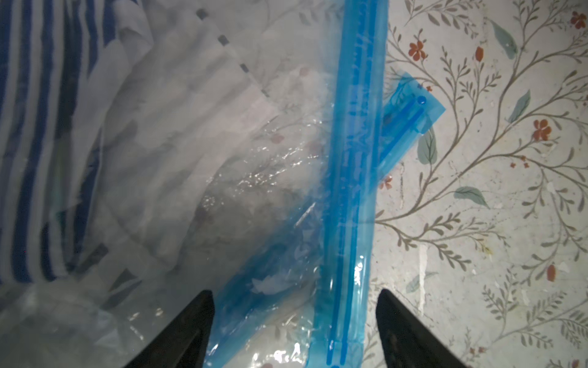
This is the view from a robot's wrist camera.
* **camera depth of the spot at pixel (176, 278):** 12 cm
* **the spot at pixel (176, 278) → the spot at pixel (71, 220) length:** 6 cm
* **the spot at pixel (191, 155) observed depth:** 12 cm
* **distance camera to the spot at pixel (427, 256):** 13 cm
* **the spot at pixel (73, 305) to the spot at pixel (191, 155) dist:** 10 cm
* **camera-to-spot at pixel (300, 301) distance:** 12 cm
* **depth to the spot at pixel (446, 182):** 14 cm
